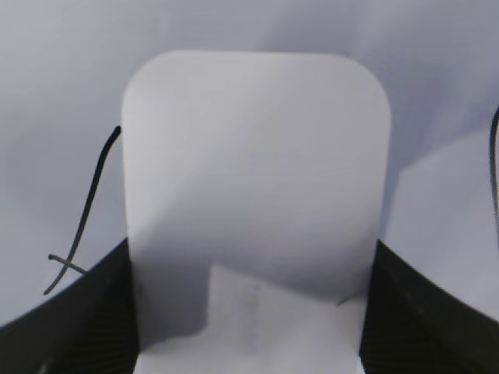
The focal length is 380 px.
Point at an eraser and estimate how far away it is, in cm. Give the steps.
Location: (256, 195)
Edge pixels: (126, 212), (380, 212)
Size in the image = 380 - 126 = 254 px
True size: about 5.9 cm
Depth = focal length * true size / size in the image = 380 * 5.9 / 254 = 8.8 cm
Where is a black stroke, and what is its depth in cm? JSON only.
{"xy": [86, 210], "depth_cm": 14.9}
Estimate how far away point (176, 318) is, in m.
0.10
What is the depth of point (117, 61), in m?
0.13
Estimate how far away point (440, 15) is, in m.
0.13
